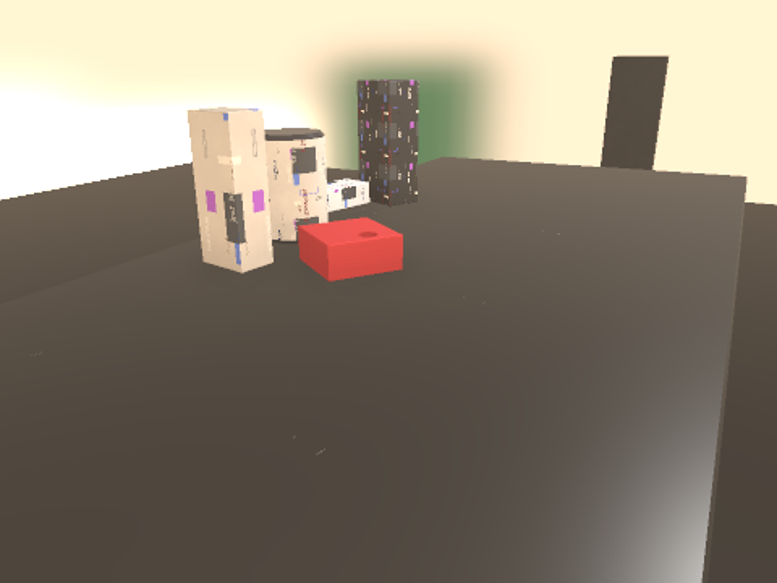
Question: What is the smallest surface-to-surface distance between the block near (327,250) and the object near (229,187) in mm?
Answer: 26

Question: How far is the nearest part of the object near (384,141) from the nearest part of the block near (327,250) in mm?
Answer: 190

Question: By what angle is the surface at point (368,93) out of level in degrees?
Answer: 90

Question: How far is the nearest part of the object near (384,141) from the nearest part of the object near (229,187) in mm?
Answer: 252

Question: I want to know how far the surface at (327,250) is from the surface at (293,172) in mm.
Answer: 130

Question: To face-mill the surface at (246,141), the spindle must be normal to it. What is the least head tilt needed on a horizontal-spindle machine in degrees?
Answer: 0

